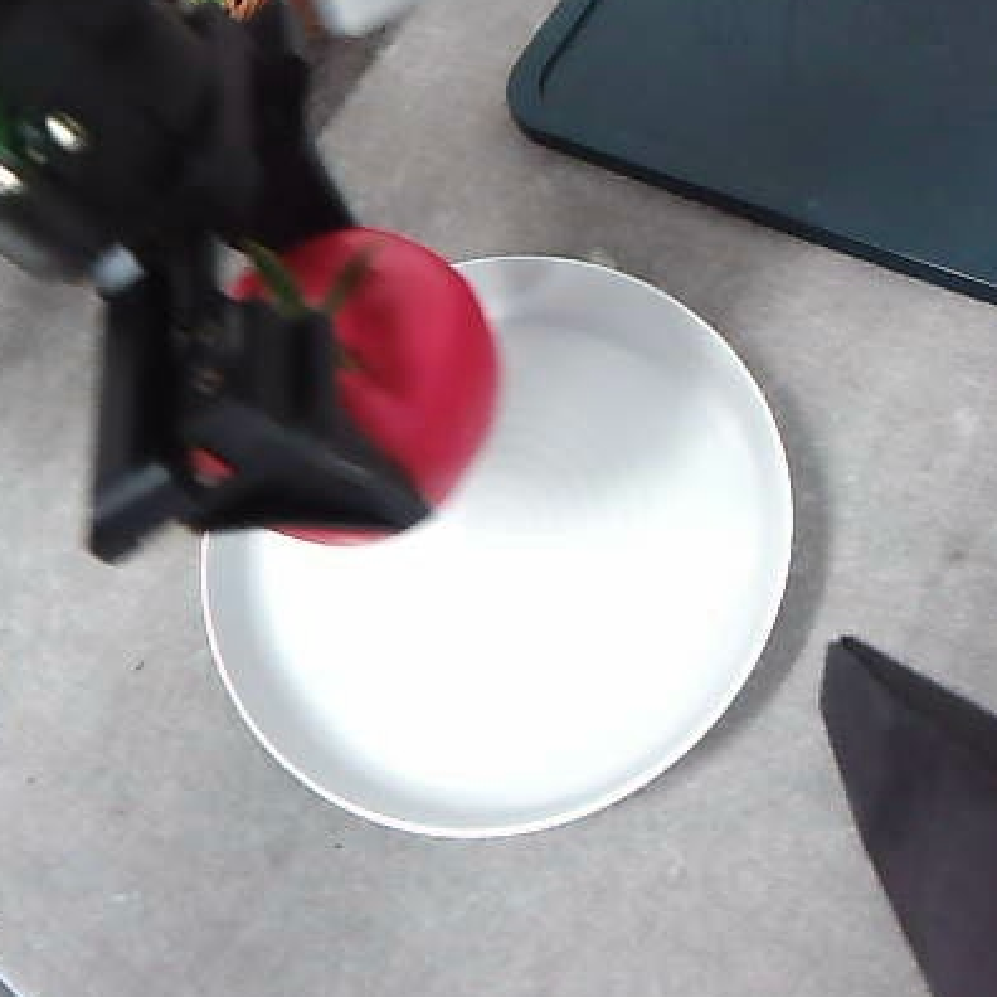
How far do the fingertips need to slide left or right to match up with the plate at [585, 660]?
5.2 centimeters to the right.

how much further does the gripper need to advance to be level with the plate at [585, 660]
About 17.9 centimeters.

